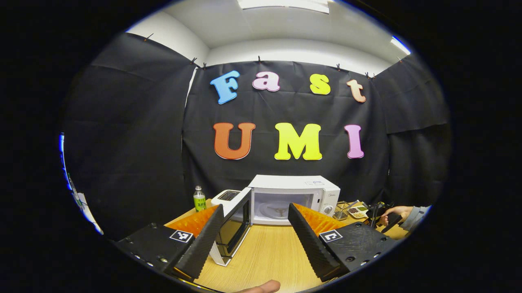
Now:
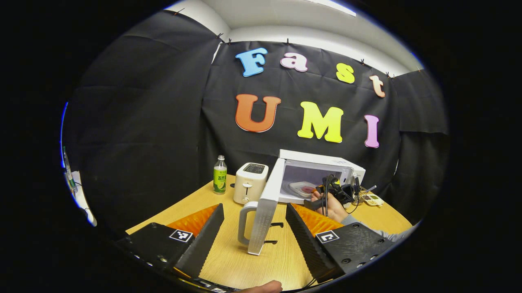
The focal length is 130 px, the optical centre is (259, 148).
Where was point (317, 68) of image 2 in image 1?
[290, 85]
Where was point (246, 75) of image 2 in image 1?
[221, 103]
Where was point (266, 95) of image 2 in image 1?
[240, 122]
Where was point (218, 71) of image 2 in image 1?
[195, 100]
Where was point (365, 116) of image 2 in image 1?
[345, 127]
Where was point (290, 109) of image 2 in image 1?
[265, 133]
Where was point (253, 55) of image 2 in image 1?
[226, 80]
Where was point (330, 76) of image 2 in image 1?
[304, 91]
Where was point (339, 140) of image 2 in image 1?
[319, 157]
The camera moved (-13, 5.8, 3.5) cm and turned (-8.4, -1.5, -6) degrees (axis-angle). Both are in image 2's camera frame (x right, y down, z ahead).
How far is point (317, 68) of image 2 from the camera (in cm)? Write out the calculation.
In image 1: (290, 85)
Lens distortion: too large to triangulate
Depth by eye ≈ 79.2 cm
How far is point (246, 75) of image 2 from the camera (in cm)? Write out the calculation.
In image 1: (221, 103)
Lens distortion: too large to triangulate
Depth by eye ≈ 85.1 cm
